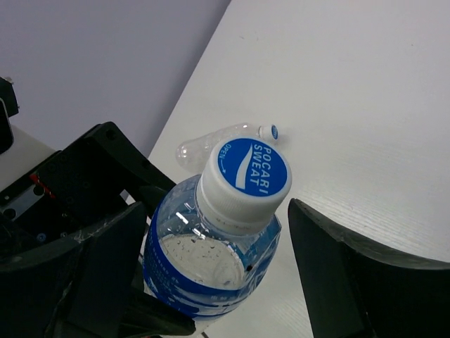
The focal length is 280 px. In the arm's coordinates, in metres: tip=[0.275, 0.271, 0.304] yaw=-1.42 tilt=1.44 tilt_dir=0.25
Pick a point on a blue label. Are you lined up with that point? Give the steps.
Blue label: pixel (252, 165)
Spot straight below the gripper: (216, 206)
Offset right in the image ≈ 0.047 m
Offset up in the image ≈ -0.010 m (as if seen from straight overhead; perspective puts the point's pixel above the landing spot)
Image right, in the arm's axes = (cos(yaw), sin(yaw)) = (cos(-1.42), sin(-1.42)) = (0.150, -0.989)
Image up, in the arm's axes = (-sin(yaw), cos(yaw)) = (0.989, 0.150)
Move = offset right × image right + offset up × image up = 0.047 × (0.150, -0.989) + (-0.010) × (0.989, 0.150) = (-0.003, -0.048) m
Target = tip + move = (0.275, 0.271) + (-0.003, -0.048) = (0.272, 0.223) m
Length of the move = √((-0.003)² + (-0.048)²) = 0.048 m
Lined up (within 0.02 m)? 0.048 ≥ 0.02, so no
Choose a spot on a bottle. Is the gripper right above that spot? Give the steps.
Bottle: pixel (213, 237)
Spot straight below the gripper: (216, 206)
Offset right in the image ≈ 0.017 m
Offset up in the image ≈ -0.025 m
Image right, in the arm's axes = (cos(yaw), sin(yaw)) = (cos(-1.42), sin(-1.42)) = (0.150, -0.989)
Image up, in the arm's axes = (-sin(yaw), cos(yaw)) = (0.989, 0.150)
Move = offset right × image right + offset up × image up = 0.017 × (0.150, -0.989) + (-0.025) × (0.989, 0.150) = (-0.022, -0.021) m
Target = tip + move = (0.275, 0.271) + (-0.022, -0.021) = (0.253, 0.250) m
Length of the move = √((-0.022)² + (-0.021)²) = 0.030 m
Lined up (within 0.02 m)? 0.030 ≥ 0.02, so no
